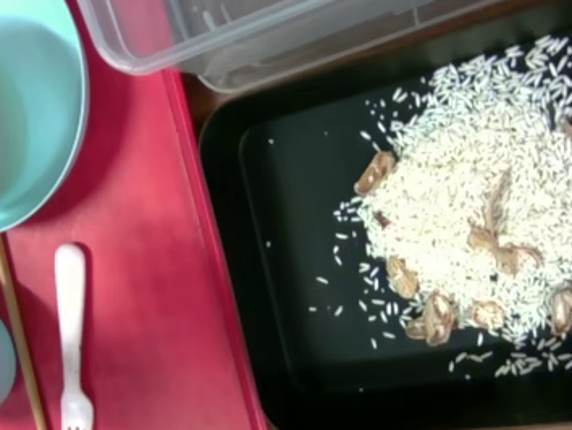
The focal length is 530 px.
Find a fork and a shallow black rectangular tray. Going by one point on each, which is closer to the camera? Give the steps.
Fork: at (70, 262), depth ≈ 35.0 cm
Shallow black rectangular tray: at (285, 151), depth ≈ 29.4 cm
Comparison: 29.4 < 35.0
Answer: shallow black rectangular tray
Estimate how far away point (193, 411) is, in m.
0.353
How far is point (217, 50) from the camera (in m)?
0.201
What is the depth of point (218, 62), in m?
0.275
